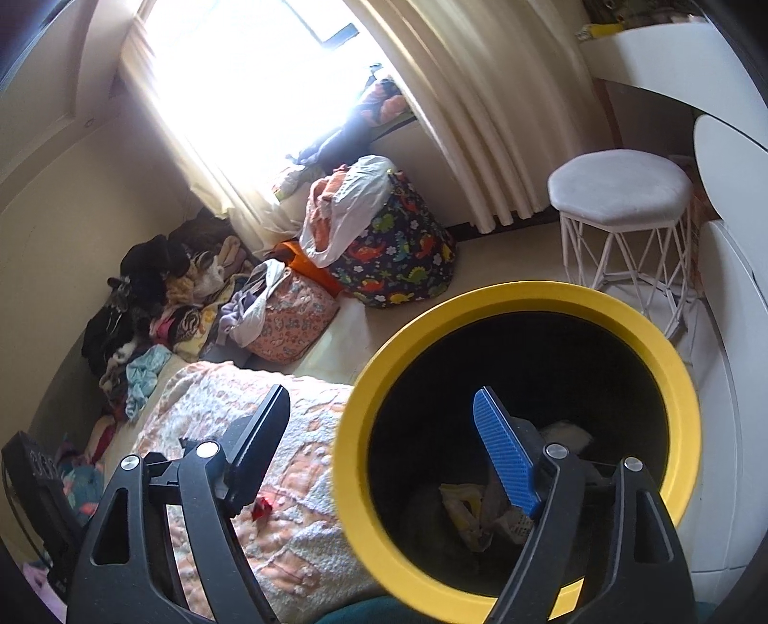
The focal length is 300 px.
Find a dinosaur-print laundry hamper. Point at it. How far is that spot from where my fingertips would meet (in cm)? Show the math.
Where the fingertips would meet: pixel (384, 396), depth: about 12.9 cm
Dinosaur-print laundry hamper: pixel (401, 258), depth: about 111.2 cm
Forward = object depth - fingertip depth = 111.2 - 12.9 = 98.3 cm
Right of the fingertips: about 7.2 cm
Down from the fingertips: about -25.1 cm
Distance = sqrt(forward^2 + right^2 + down^2) = sqrt(98.3^2 + 7.2^2 + (-25.1)^2) = 101.7 cm
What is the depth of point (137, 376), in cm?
112.7
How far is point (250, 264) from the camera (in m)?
1.803
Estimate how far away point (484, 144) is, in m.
0.907
